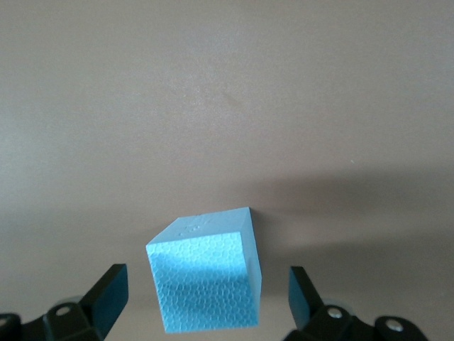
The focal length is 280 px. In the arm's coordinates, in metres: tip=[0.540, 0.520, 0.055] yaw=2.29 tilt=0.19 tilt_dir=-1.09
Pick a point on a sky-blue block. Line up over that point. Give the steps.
Sky-blue block: at (203, 257)
Going straight down, the gripper lands at: (210, 271)
Error right in the image ≈ 0.000 m
Error up in the image ≈ 0.016 m
Image right, in the arm's axes = (cos(yaw), sin(yaw)) = (cos(2.29), sin(2.29)) = (-0.659, 0.752)
Image up, in the arm's axes = (-sin(yaw), cos(yaw)) = (-0.752, -0.659)
Move = error right · image right + error up · image up = 0.000 · (-0.659, 0.752) + 0.016 · (-0.752, -0.659) = (-0.012, -0.011) m
Goal = tip + move = (0.540, 0.520) + (-0.012, -0.011) = (0.528, 0.509) m
Length of the move = √((-0.012)² + (-0.011)²) = 0.016 m
Lined up to begin with (within 0.02 m)? 0.016 < 0.02, so yes
